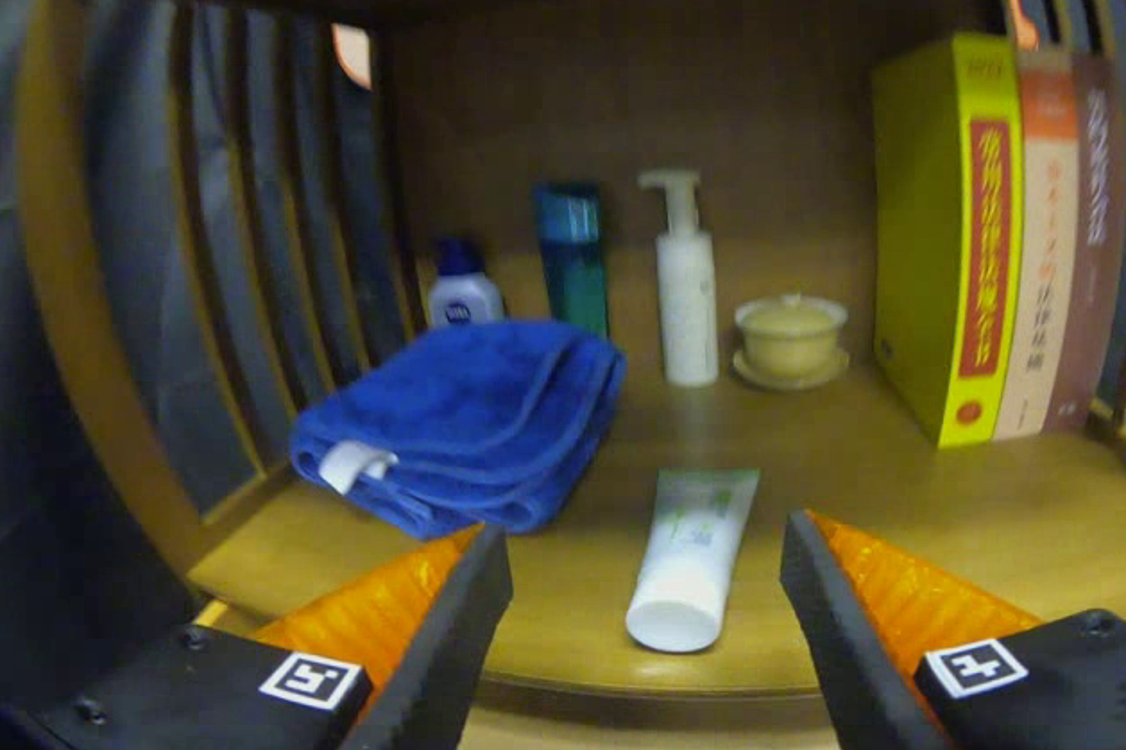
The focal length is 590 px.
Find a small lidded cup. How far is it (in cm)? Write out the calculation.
Position in the image: (792, 335)
Endpoints: (738, 342), (842, 342)
Span in the image = 842 - 738 = 104 px
Physical span: about 8.0 cm
Depth = focal length * physical span / span in the image = 590 * 8.0 / 104 = 45.4 cm
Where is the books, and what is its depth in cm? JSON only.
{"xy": [996, 237], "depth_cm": 28.5}
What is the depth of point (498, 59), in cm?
44.6
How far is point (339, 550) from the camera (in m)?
0.26
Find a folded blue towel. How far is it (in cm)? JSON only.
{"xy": [469, 425], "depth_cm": 28.8}
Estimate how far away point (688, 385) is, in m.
0.47
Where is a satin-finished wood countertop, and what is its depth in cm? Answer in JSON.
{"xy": [1005, 514], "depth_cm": 25.0}
